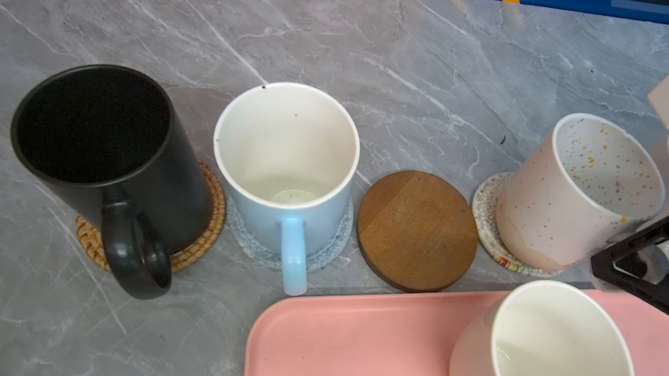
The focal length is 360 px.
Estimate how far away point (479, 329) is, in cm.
21.1
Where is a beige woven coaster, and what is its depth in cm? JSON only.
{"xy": [488, 206], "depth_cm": 33.8}
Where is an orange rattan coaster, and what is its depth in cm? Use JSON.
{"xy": [195, 250], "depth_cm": 28.1}
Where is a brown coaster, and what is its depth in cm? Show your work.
Location: (416, 230)
Edge pixels: (356, 233), (477, 229)
Size in the image = sqrt((477 - 356)^2 + (233 - 229)^2) = 121 px
Actual size: about 10.9 cm
Depth = focal length * actual size / size in the image = 360 * 10.9 / 121 = 32.4 cm
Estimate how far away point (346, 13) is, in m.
0.425
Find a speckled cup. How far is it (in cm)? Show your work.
Location: (576, 194)
Edge pixels: (539, 146), (608, 243)
Size in the image = sqrt((608 - 539)^2 + (243 - 146)^2) = 119 px
Actual size: about 8.2 cm
Depth = focal length * actual size / size in the image = 360 * 8.2 / 119 = 24.8 cm
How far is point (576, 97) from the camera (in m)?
0.436
